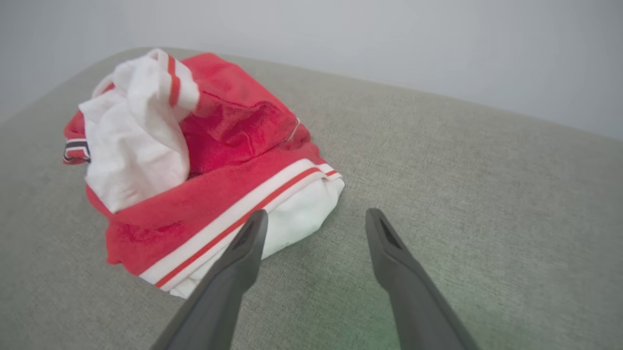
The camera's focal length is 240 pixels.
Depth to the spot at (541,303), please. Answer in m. It's 0.131 metres away.
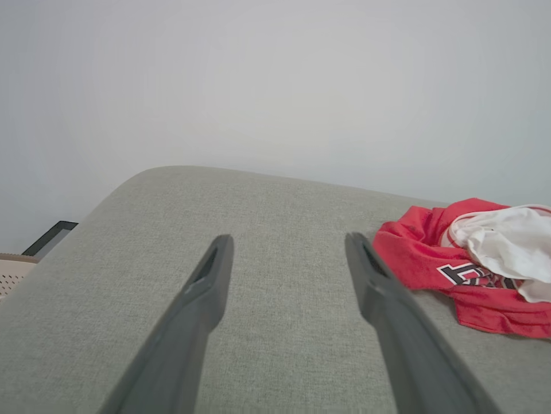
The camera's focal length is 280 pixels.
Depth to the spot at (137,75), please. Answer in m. It's 0.532 metres away.
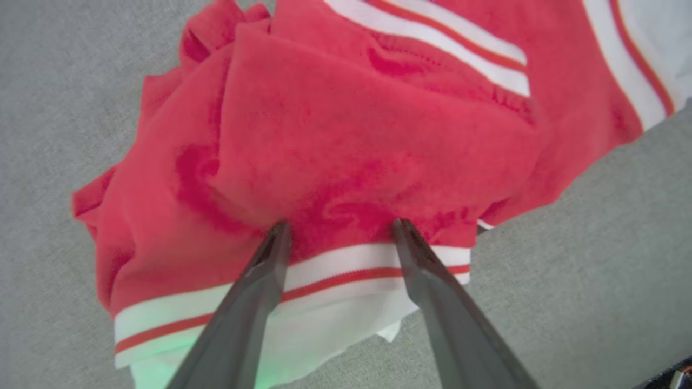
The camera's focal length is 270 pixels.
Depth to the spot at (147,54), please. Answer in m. It's 0.134 metres away.
